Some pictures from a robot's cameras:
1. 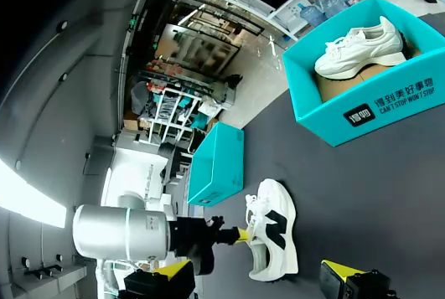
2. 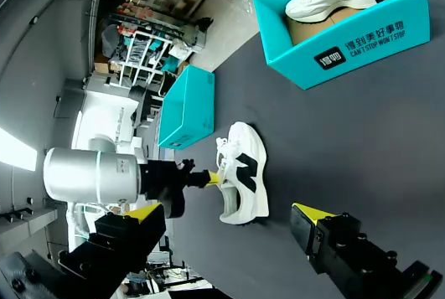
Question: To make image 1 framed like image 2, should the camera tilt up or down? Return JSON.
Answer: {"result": "down"}

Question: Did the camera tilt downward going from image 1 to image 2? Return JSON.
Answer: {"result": "yes"}

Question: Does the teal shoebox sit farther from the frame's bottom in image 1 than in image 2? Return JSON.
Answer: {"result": "no"}

